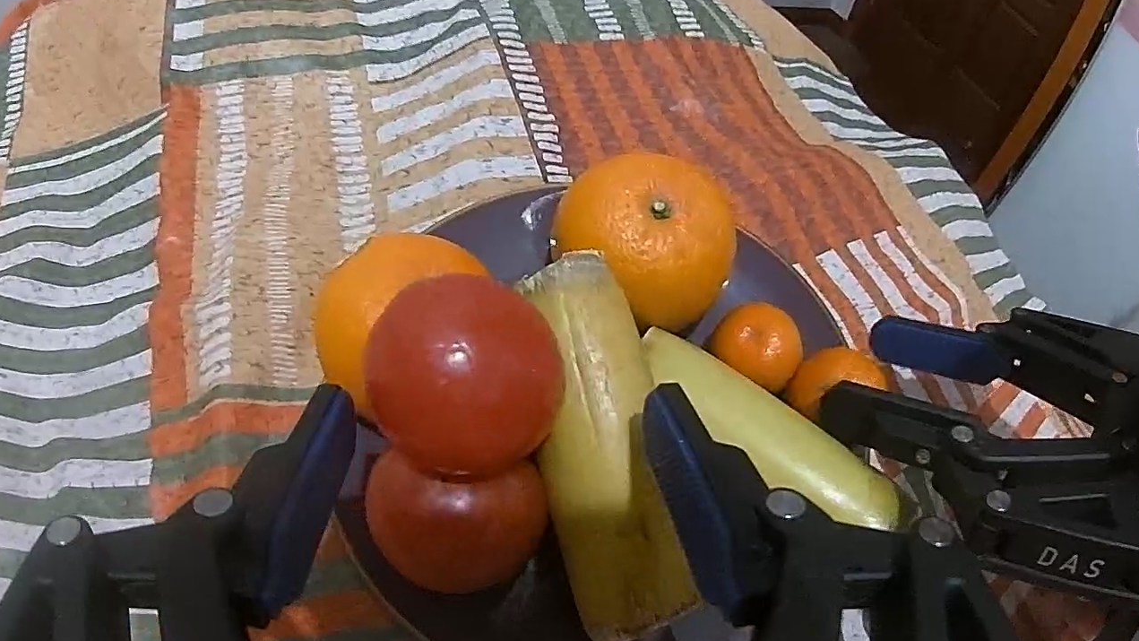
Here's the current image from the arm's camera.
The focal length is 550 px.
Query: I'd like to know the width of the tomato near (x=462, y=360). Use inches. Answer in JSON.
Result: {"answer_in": 1.7}
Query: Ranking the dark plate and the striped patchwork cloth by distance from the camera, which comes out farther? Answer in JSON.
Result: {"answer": "striped patchwork cloth"}
